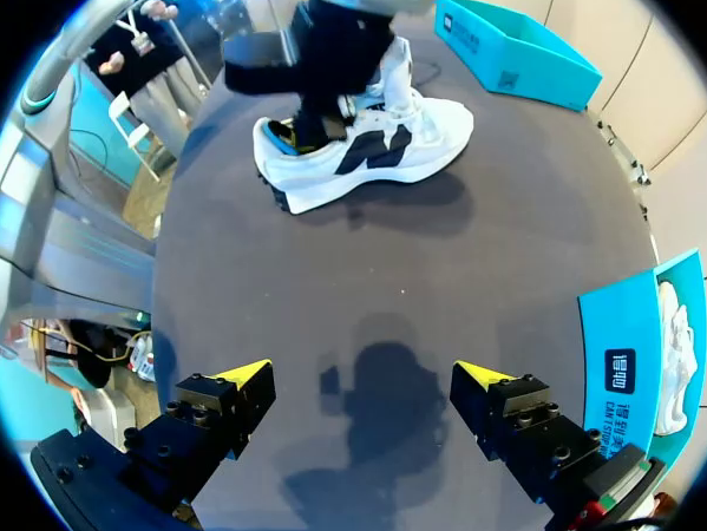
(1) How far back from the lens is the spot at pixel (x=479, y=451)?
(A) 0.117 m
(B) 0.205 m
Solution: (B)
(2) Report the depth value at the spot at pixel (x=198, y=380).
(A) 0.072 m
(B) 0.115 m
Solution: (A)
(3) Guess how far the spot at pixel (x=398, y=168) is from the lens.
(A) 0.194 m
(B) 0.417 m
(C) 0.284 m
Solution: (C)
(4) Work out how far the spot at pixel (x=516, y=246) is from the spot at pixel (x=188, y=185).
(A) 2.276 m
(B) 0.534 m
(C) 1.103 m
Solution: (B)
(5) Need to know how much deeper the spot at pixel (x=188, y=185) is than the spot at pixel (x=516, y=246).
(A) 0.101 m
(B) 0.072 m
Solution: (A)
